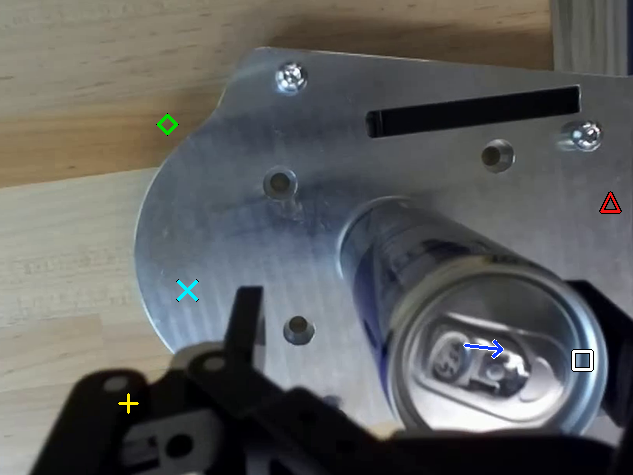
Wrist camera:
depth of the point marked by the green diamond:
10.5 inches
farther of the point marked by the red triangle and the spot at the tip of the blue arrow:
The point marked by the red triangle
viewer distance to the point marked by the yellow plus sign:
4.0 inches
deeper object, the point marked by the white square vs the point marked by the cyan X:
The point marked by the cyan X
